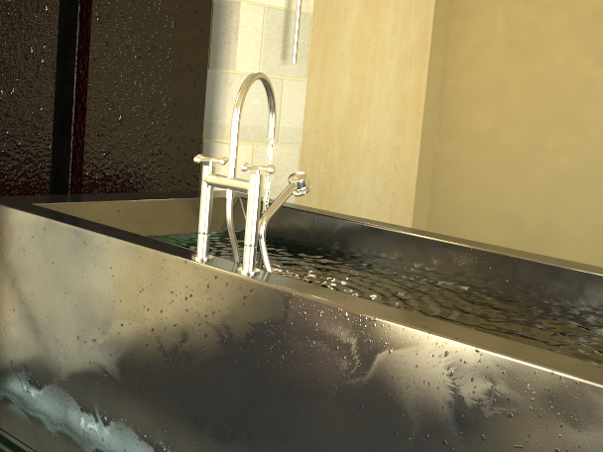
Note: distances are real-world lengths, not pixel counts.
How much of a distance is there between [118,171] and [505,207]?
105 inches

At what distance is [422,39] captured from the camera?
17.5ft

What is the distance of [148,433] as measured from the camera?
7.35 feet

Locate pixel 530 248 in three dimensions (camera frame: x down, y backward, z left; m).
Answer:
(0.13, -5.20, -1.36)

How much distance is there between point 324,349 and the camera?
1.81 m

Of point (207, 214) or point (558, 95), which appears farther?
point (558, 95)

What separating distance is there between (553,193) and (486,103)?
2.33 ft

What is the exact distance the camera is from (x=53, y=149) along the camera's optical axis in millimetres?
3605

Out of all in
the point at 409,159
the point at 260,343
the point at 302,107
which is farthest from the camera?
the point at 409,159

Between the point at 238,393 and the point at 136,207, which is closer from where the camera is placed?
the point at 238,393

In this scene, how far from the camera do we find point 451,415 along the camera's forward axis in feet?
5.27

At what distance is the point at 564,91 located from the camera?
16.4 feet

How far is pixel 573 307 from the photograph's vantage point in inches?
97.3

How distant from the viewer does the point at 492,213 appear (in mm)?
5366

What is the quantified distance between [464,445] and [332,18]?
3.48 m

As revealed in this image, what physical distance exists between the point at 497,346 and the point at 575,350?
0.53 meters

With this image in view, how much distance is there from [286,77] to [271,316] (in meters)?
2.34

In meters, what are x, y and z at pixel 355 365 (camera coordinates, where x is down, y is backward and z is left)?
(0.28, -1.76, -0.11)

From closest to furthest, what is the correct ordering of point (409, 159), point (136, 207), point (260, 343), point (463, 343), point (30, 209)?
point (463, 343), point (260, 343), point (30, 209), point (136, 207), point (409, 159)

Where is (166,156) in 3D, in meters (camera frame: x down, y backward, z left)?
(-0.29, -3.67, 0.56)

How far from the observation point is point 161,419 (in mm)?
2202

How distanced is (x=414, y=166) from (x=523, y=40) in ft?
3.27

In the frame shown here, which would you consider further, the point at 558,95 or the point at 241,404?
the point at 558,95
